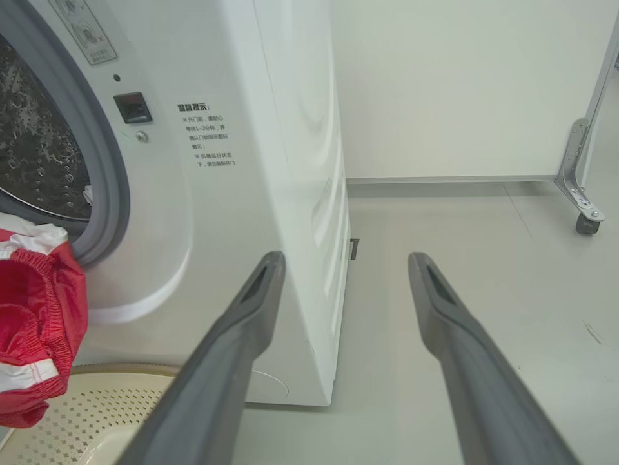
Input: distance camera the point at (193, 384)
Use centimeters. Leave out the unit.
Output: 6.2
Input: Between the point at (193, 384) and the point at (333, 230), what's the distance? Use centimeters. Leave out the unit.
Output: 46.2
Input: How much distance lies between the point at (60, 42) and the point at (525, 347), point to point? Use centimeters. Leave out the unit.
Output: 67.8
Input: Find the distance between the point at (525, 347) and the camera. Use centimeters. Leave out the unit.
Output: 50.3
